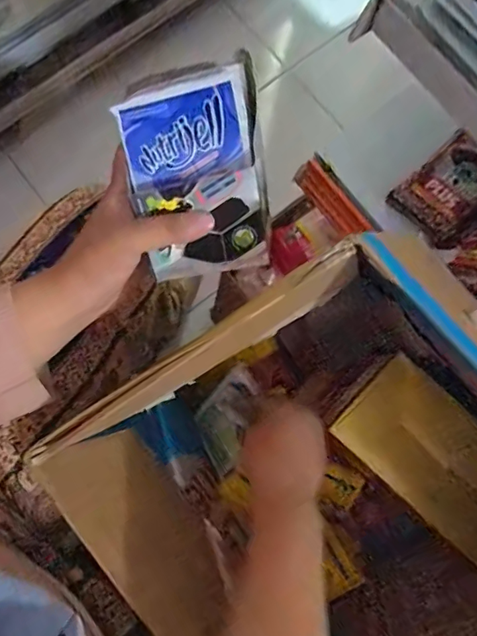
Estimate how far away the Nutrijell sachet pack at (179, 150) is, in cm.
30.6
